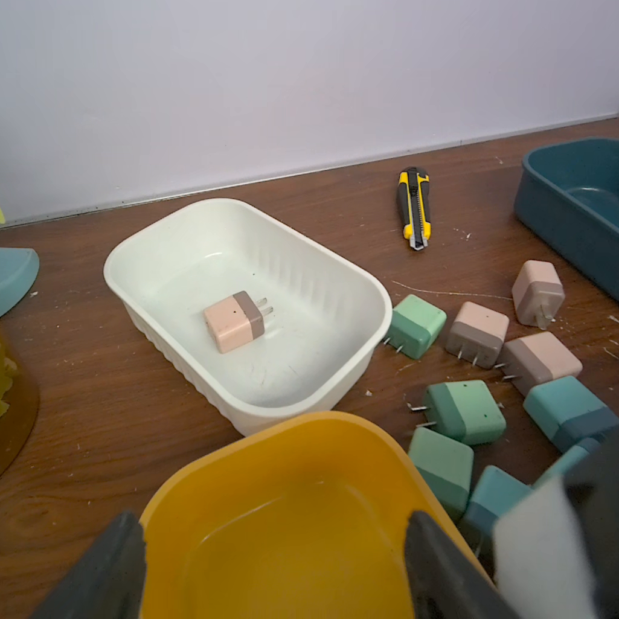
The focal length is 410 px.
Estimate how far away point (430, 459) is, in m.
0.273
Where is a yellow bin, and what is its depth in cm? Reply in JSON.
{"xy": [276, 524], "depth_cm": 27.1}
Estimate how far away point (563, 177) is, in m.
0.518
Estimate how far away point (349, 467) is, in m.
0.276
